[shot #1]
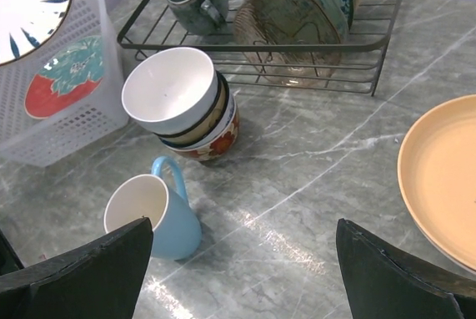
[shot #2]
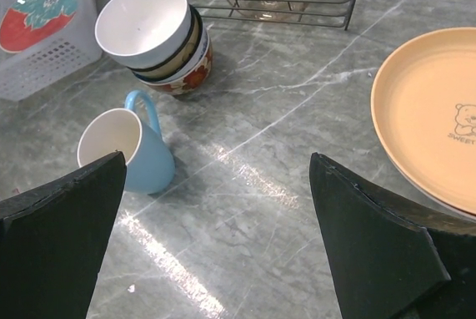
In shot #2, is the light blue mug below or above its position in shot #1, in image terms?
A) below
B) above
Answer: B) above
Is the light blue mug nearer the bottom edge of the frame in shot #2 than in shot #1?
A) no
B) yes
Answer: A) no
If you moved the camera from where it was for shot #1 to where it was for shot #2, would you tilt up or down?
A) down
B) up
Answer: A) down
